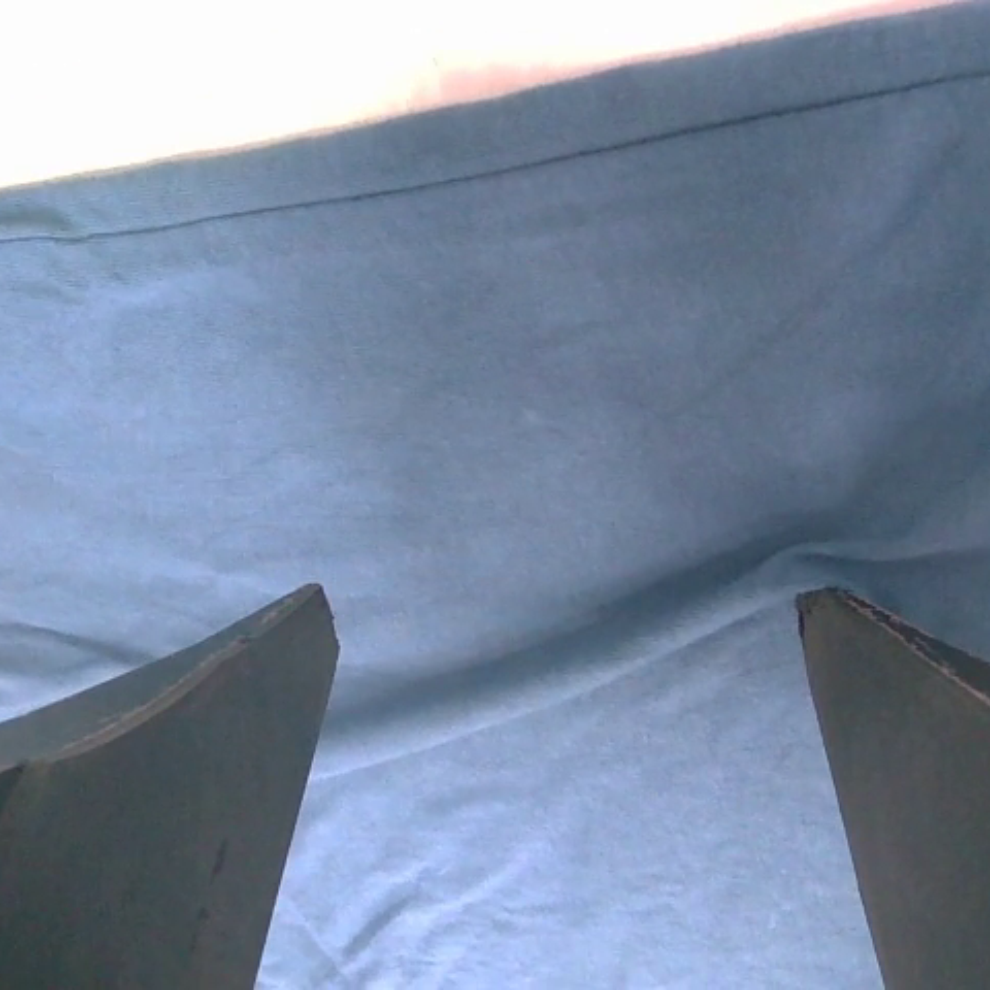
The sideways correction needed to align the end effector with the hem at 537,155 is 0.5 centimetres to the left.
